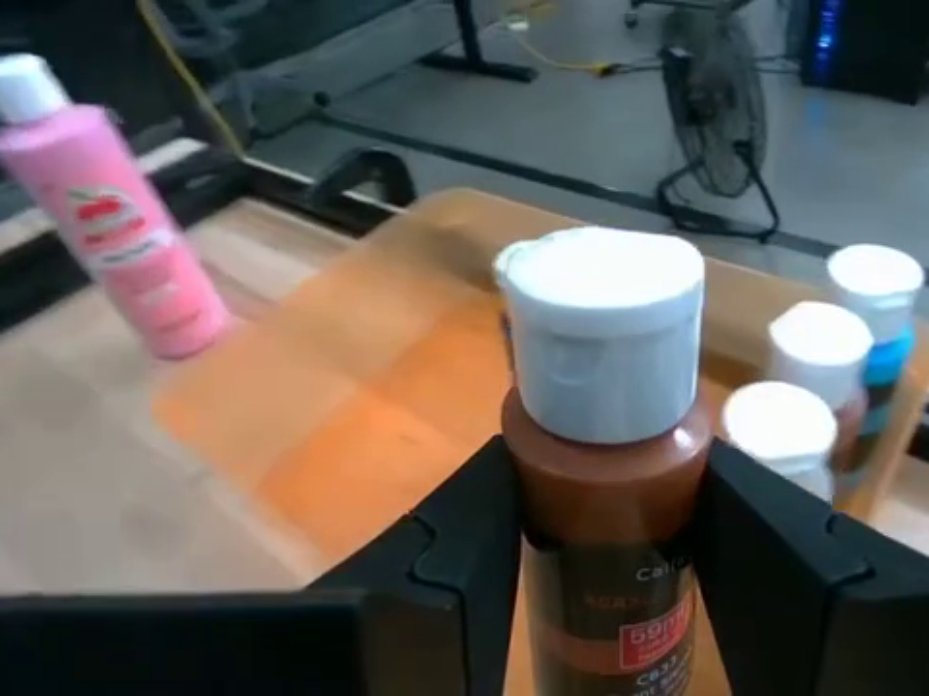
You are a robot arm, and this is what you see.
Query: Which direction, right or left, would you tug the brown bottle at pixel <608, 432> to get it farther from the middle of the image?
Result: right
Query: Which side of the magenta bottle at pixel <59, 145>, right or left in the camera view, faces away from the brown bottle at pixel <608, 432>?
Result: left
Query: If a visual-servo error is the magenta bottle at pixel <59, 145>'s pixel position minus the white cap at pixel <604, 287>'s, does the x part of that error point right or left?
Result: left
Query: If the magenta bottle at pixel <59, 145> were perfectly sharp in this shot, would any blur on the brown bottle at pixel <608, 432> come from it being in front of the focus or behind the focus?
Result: in front of the focus
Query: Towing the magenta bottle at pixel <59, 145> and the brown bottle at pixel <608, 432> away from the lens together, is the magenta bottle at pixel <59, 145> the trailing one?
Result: no
